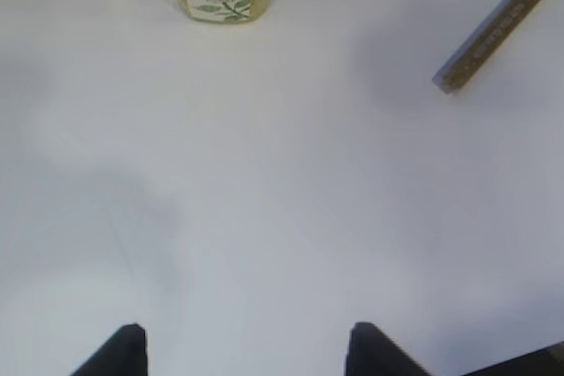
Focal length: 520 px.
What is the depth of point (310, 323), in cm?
33.6
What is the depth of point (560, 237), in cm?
33.5
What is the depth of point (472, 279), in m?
0.335
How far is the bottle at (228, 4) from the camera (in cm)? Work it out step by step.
True size ~ 5.2 cm
Opposite edges: (181, 4), (267, 4)
Size in pixels = 267 - 181 = 86 px
Depth = focal length * true size / size in pixels = 520 * 5.2 / 86 = 31.4 cm
